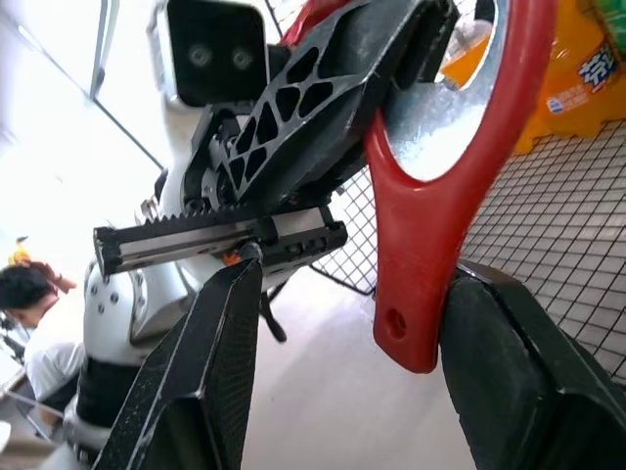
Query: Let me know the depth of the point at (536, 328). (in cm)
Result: 6 cm.
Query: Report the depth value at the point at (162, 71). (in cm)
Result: 14 cm.
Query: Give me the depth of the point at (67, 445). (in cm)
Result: 25 cm.
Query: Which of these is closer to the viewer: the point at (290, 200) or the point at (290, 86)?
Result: The point at (290, 86).
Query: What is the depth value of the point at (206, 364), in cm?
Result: 6 cm.
